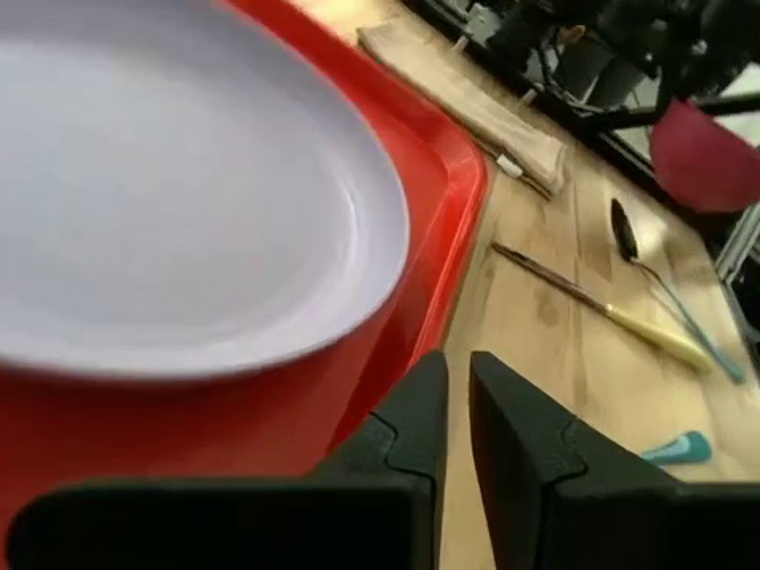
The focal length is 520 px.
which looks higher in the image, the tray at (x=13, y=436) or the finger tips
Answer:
The finger tips.
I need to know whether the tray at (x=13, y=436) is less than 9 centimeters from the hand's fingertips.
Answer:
No.
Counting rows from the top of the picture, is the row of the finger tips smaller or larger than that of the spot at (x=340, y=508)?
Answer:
Smaller.
